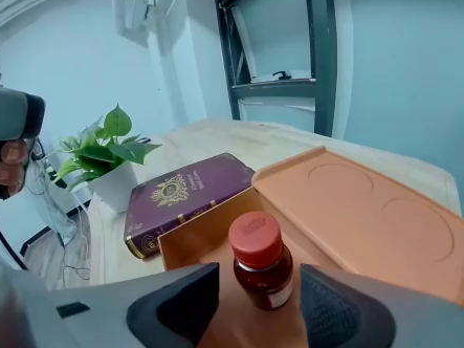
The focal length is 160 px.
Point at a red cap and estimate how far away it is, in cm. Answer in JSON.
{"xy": [255, 236], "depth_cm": 8.5}
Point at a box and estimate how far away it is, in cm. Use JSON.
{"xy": [180, 195], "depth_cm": 23.8}
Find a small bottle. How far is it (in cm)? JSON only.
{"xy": [264, 262], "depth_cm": 8.5}
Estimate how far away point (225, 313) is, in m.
0.13
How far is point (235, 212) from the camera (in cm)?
20.3
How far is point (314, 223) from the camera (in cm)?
14.0
